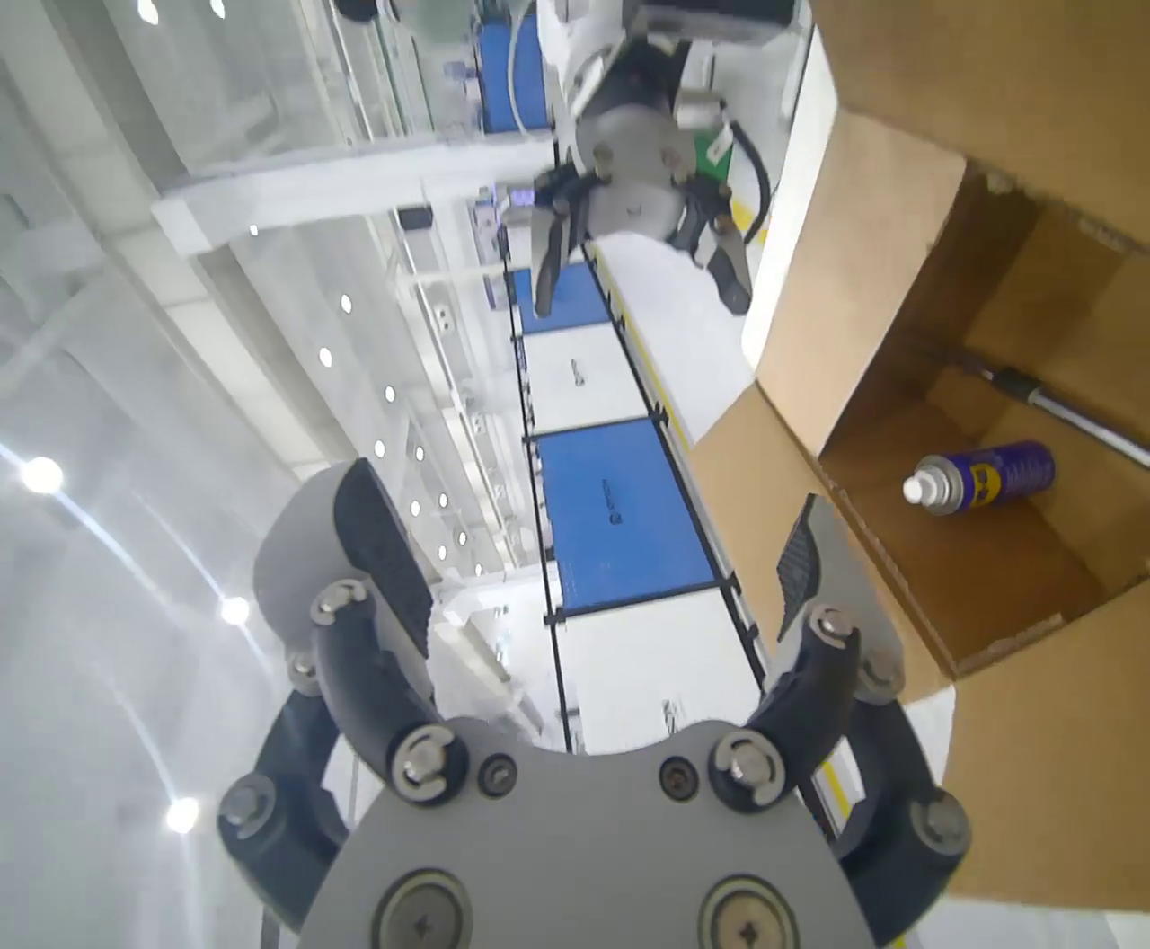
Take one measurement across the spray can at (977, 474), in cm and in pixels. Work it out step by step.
Actual span ≈ 4.1 cm
Edge pixels: (974, 450), (983, 505)
Span in pixels = √((983 - 974)² + (505 - 450)²) = 56 px
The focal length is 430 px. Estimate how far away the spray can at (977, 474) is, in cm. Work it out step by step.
Depth = focal length × actual span / span in pixels = 430 × 4.1 / 56 = 31.5 cm
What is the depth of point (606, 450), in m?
3.211
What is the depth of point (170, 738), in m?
5.472
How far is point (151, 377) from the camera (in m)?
5.696
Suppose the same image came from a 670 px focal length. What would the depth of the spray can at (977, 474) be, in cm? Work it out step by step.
Depth = focal length × actual span / span in pixels = 670 × 4.1 / 56 = 49.1 cm
